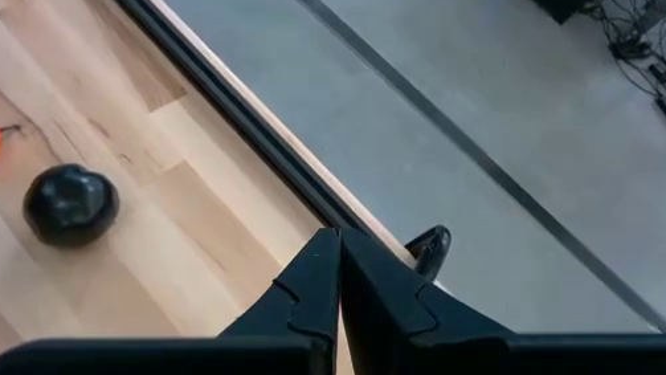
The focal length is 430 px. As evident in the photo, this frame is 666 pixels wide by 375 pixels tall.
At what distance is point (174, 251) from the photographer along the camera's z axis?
0.32 metres

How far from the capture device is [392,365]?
2.60 inches

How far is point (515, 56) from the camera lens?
2081mm

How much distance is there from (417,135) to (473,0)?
989 millimetres

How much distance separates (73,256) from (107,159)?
81mm

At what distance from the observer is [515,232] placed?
5.213ft

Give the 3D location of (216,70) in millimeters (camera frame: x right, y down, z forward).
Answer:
(-107, -107, 387)

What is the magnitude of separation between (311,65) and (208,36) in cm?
39.6

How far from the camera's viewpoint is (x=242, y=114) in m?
0.38

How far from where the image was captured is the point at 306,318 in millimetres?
64

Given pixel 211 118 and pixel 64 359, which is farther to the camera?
pixel 211 118

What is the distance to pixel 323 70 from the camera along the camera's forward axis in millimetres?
1650

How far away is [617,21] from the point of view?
7.679 feet

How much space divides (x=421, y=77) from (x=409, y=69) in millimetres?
59

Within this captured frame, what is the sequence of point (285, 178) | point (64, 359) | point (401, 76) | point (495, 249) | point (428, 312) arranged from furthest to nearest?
point (401, 76) > point (495, 249) > point (285, 178) > point (428, 312) > point (64, 359)

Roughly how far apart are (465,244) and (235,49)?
1.07 m

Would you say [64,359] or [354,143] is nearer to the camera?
[64,359]

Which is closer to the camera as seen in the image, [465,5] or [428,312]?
[428,312]

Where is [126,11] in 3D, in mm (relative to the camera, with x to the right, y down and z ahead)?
(-201, -172, 403)

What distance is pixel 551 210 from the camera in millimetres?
1700

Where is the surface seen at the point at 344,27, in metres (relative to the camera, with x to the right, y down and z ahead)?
(0.048, -0.673, 1.801)

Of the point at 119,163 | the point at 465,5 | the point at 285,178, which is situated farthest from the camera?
the point at 465,5

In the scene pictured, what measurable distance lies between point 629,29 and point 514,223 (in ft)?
4.91
